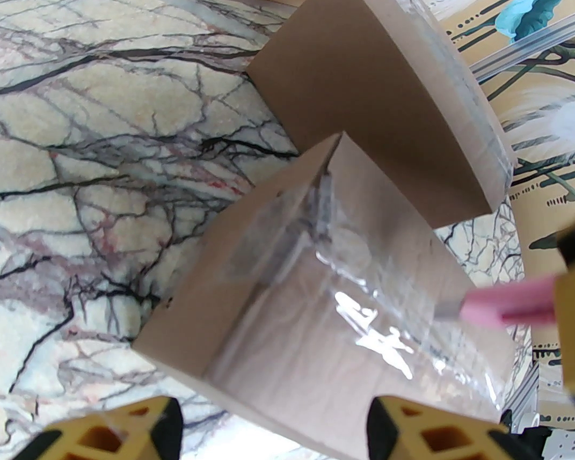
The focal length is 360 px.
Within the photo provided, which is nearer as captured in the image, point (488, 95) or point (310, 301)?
point (310, 301)

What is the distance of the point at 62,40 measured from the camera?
0.250m

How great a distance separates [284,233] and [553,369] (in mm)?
894

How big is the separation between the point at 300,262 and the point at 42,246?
0.206 meters

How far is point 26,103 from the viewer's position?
226mm

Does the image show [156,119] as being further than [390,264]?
Yes

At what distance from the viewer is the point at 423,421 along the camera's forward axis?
70 millimetres

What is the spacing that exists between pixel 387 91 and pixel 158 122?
19.6 centimetres

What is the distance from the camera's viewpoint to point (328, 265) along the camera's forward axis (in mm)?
141

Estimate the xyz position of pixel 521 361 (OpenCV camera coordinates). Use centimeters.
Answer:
(50.6, 27.9, 59.9)

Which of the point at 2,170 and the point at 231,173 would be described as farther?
the point at 231,173

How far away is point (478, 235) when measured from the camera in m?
0.552

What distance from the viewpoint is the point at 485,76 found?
0.712 meters

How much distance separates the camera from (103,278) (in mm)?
243

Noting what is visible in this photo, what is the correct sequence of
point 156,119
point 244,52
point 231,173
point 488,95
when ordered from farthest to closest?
1. point 488,95
2. point 244,52
3. point 231,173
4. point 156,119

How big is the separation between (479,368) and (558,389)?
77.1cm

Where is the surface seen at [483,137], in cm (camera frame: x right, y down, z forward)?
(16.7, -7.8, 26.1)

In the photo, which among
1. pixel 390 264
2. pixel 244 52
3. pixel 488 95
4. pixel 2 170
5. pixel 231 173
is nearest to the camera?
pixel 390 264

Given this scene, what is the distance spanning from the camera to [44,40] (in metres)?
0.240

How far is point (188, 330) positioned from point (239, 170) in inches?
7.84

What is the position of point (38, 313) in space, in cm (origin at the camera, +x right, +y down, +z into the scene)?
(-18.2, 6.0, 20.8)

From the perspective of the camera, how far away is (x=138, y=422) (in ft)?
0.225

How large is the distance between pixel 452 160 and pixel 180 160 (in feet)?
0.740
